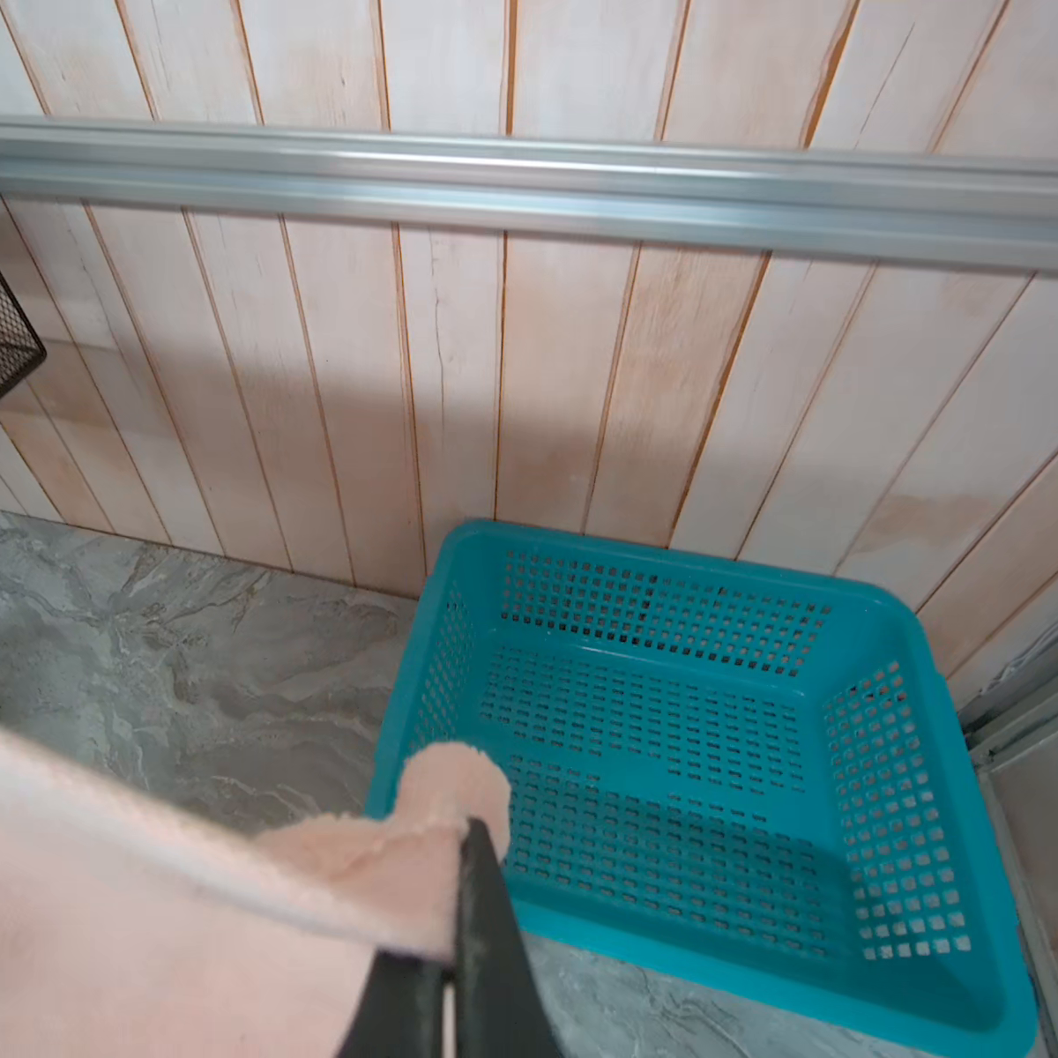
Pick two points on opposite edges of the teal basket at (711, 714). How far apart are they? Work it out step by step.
Physical size ~ 27.0 cm
Edge pixels: (681, 976), (799, 574)
Size in the image = sqrt((799 - 681)**2 + (976 - 574)**2) = 419 px
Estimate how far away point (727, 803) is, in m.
0.445
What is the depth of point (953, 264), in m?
0.289
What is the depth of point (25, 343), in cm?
43.2
